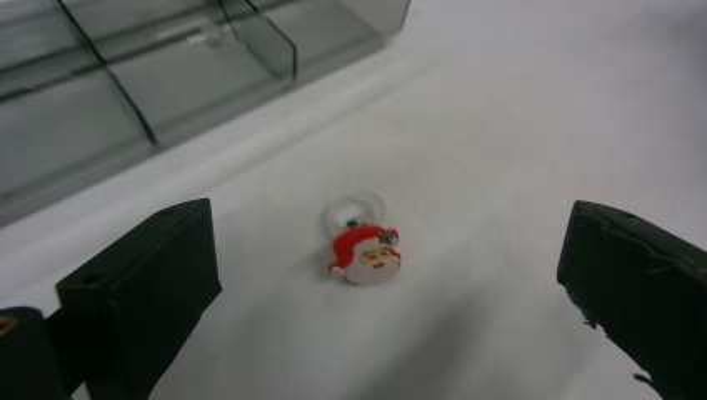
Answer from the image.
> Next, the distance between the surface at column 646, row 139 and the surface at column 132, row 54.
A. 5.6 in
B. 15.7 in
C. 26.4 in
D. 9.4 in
D
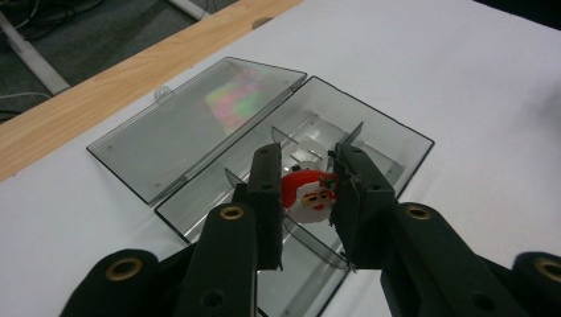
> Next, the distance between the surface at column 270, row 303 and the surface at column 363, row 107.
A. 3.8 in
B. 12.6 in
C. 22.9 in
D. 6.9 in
D
